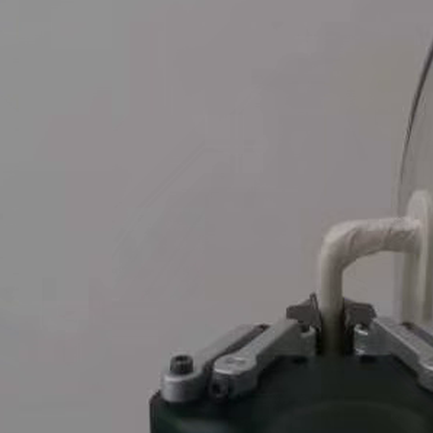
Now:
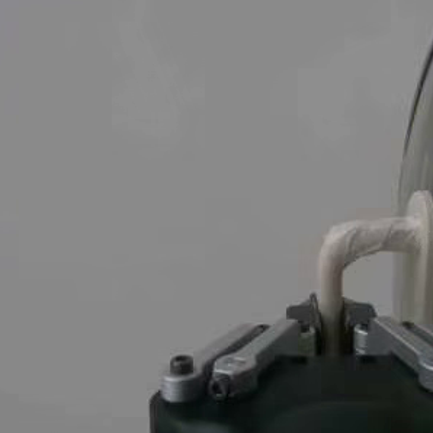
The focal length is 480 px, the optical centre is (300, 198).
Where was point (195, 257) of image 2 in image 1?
[401, 24]
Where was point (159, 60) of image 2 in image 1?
out of view
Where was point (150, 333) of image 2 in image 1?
[351, 91]
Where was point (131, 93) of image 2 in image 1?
out of view
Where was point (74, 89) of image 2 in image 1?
out of view
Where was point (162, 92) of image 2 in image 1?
out of view
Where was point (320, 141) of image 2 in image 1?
out of view
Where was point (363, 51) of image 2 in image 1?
out of view
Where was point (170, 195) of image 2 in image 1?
out of view
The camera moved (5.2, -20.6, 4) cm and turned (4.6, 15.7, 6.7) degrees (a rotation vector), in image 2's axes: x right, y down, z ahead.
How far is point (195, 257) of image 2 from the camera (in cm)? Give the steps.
Match in image 1: (401, 24)
Lens distortion: small
Without the rotation = (401, 24) rotated by (-4.6, -15.7, -6.7) degrees = (249, 66)
Parallax in y = 66 - 257 = -191 px
Pixels from centre = 66 - 198 = -132 px
Depth = (focal length · move down - pixels from centre · move ahead) / parallax = (480 · (-20.6) - (-132) · 4) / (-191) = (-9888 - (-528)) / (-191) = -9360 / (-191) = 49.0 cm
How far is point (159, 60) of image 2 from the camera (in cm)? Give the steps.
Match in image 1: out of view, so can't triangulate
Estimated depth ≈ 50.5 cm
